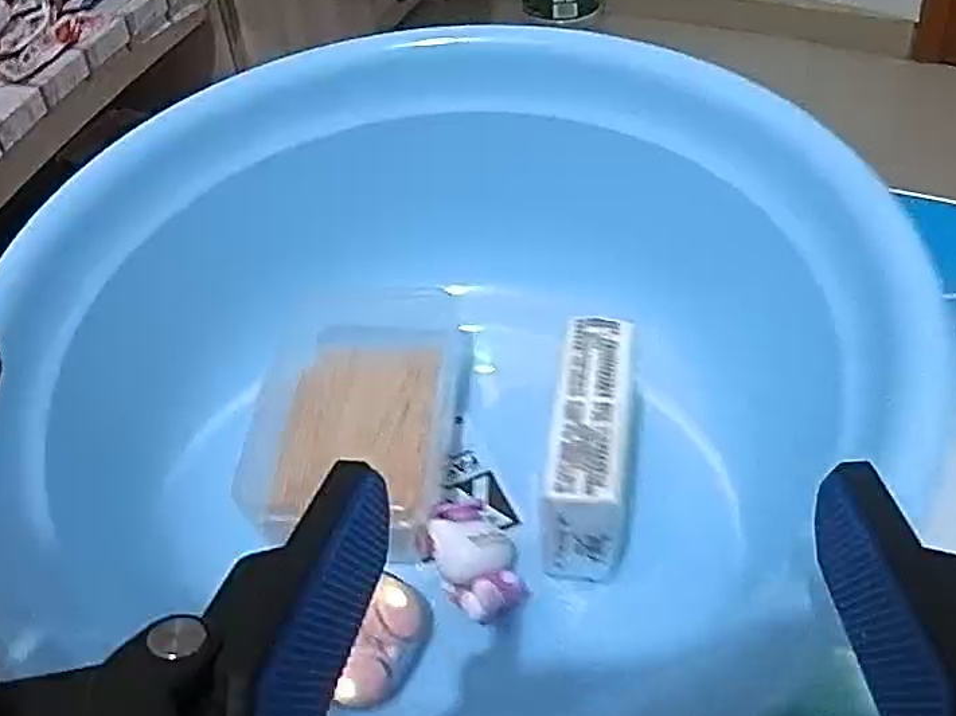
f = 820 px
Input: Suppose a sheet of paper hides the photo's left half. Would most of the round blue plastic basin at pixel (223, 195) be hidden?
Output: Yes
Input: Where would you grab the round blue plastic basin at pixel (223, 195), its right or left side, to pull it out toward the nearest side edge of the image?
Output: Left
